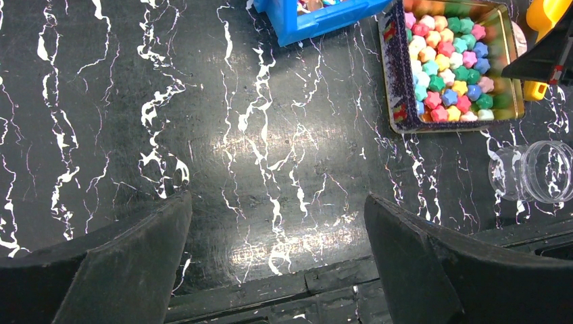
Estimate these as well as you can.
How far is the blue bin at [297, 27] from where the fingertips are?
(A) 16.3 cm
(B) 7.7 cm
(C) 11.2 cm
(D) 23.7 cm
(D)
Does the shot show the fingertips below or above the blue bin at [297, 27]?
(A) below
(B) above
(A)
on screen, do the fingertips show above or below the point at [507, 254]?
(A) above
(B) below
(A)
